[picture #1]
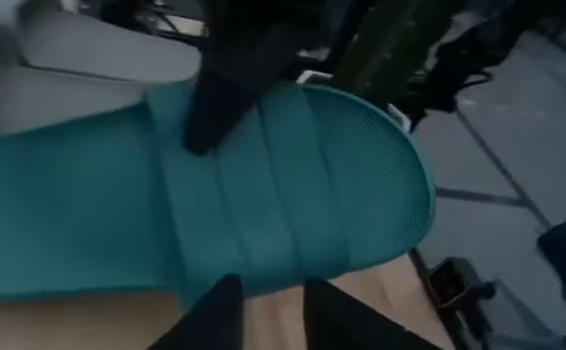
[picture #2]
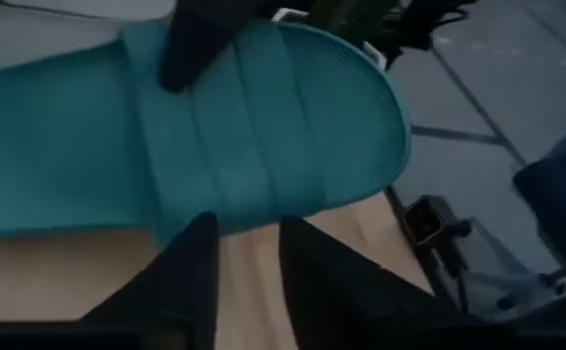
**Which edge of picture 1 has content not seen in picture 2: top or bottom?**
Top

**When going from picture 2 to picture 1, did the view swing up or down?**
Up

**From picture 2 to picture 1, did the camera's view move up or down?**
Up

